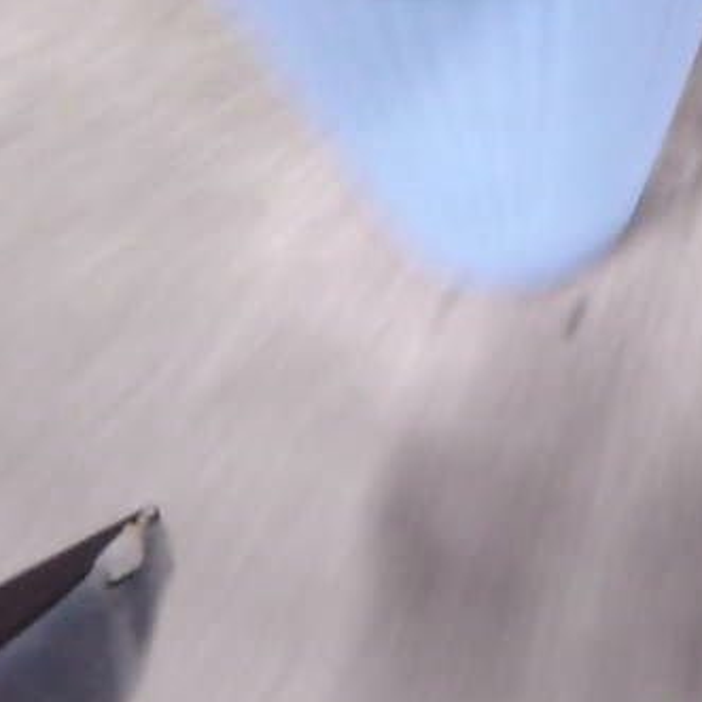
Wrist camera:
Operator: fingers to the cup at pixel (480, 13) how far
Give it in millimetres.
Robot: 71 mm
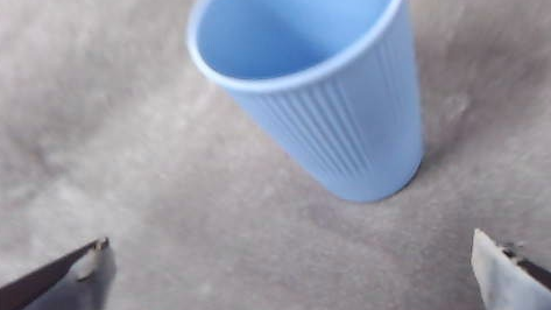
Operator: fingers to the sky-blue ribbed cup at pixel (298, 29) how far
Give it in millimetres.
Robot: 136 mm
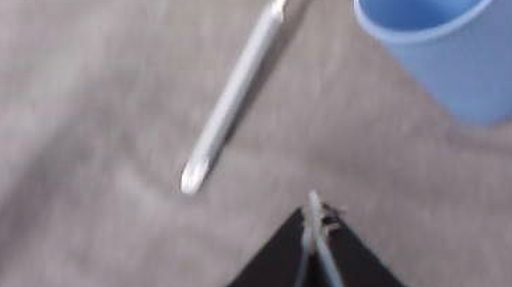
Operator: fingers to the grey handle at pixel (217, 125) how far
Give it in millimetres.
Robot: 364 mm
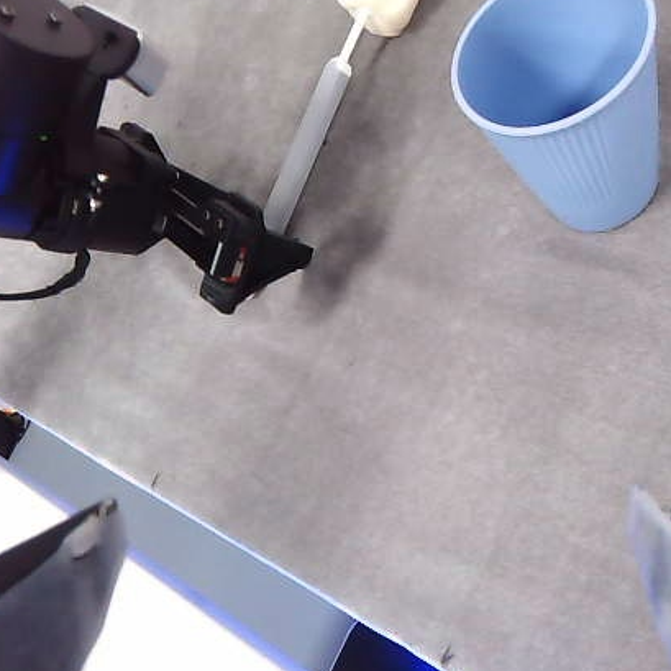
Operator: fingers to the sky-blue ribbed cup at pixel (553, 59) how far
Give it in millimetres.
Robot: 292 mm
